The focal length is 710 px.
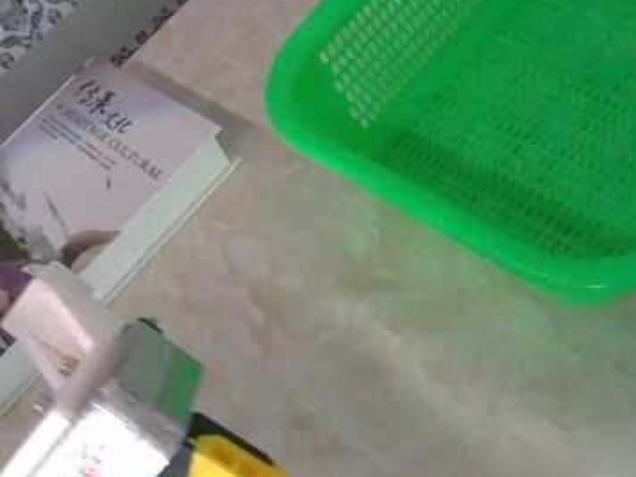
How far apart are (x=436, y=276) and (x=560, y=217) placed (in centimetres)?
8.0

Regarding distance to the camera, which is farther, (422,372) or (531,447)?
(422,372)

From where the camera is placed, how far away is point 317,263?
0.47m

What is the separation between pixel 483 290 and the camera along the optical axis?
1.380ft

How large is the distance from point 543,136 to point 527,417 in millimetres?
184

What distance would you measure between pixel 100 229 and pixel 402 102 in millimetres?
228

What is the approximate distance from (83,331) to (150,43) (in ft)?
1.70

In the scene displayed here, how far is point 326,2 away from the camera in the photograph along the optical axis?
44.6 cm

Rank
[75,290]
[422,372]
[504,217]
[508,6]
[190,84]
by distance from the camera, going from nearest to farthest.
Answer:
1. [75,290]
2. [422,372]
3. [504,217]
4. [508,6]
5. [190,84]

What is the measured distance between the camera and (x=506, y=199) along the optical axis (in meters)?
0.44

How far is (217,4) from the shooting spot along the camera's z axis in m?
0.65

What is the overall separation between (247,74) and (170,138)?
0.11m

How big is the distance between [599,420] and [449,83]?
25.4 centimetres

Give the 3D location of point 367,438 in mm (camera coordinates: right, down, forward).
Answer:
(27, 113, 392)

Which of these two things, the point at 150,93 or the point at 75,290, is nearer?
the point at 75,290

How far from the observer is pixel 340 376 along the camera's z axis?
1.369ft

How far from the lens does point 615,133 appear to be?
0.45 m

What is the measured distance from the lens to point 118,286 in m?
0.50

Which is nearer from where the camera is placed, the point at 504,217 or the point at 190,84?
the point at 504,217

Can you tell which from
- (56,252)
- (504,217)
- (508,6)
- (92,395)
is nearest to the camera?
(92,395)

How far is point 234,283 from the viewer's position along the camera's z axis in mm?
475

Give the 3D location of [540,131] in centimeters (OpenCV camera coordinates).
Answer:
(14.2, -6.8, 46.2)

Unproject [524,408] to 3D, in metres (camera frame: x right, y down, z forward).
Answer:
(0.110, 0.091, 0.377)
